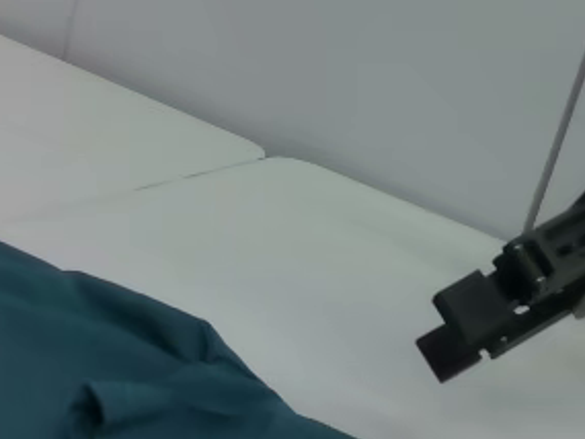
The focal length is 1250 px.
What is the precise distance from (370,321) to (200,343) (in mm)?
155

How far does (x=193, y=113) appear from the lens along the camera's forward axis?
94.0 cm

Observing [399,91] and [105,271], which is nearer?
[105,271]

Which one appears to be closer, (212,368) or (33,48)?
(212,368)

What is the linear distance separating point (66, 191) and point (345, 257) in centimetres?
16.2

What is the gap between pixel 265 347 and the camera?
1.869 ft

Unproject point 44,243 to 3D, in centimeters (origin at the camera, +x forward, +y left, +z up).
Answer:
(61.5, 12.1, -1.1)

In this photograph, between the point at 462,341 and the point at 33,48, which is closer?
the point at 462,341

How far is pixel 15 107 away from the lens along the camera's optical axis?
2.676 feet

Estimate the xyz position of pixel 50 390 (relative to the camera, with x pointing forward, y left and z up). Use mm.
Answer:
(470, 90, -63)

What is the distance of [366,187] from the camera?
87.2cm

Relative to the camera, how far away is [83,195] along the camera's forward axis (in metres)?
0.69

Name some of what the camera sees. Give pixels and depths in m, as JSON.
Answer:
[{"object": "bench", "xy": [265, 251], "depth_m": 0.691}]

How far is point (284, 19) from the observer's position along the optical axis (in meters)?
0.90

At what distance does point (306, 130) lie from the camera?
0.90m

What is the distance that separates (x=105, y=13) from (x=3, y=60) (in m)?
0.09

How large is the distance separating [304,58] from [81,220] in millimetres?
293

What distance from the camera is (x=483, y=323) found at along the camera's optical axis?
48.2cm
